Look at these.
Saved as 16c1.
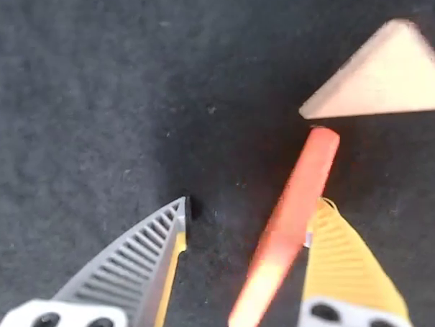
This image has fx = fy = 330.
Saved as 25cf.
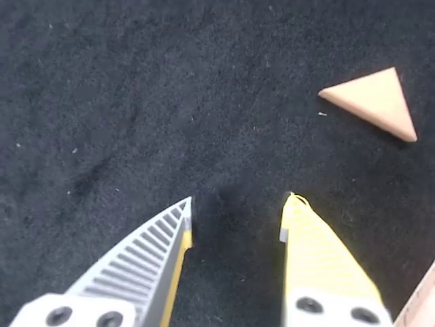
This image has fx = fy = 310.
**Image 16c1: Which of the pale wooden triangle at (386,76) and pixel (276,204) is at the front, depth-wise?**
pale wooden triangle at (386,76)

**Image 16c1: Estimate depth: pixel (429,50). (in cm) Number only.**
8.6

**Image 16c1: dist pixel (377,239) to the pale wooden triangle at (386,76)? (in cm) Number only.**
6.7

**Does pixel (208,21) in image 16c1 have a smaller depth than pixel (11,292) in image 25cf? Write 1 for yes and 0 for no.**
1

